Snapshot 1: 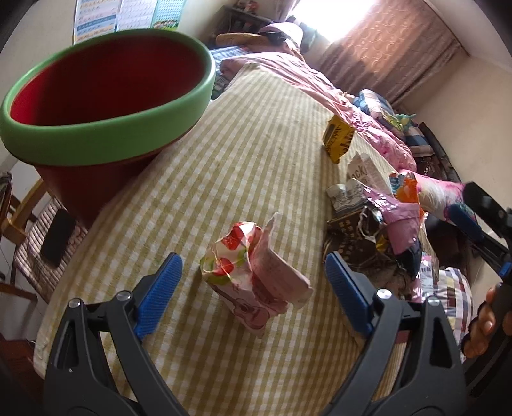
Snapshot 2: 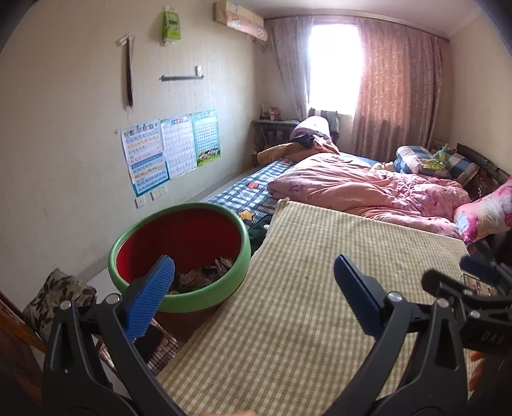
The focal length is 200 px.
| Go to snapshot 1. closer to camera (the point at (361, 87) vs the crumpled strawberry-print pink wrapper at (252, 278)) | The crumpled strawberry-print pink wrapper at (252, 278). |
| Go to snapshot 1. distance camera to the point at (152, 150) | 12.5 centimetres. |
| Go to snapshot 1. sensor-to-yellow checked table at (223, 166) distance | 17.6 centimetres. |
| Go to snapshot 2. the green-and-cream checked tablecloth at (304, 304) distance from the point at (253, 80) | 301.4 centimetres. |
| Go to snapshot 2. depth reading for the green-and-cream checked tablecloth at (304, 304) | 25.1 centimetres. |
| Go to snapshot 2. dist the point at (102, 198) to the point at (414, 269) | 173.5 centimetres. |
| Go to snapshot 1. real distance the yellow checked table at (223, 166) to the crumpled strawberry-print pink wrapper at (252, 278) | 10.7 centimetres. |
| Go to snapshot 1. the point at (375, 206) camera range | 15.5 centimetres. |
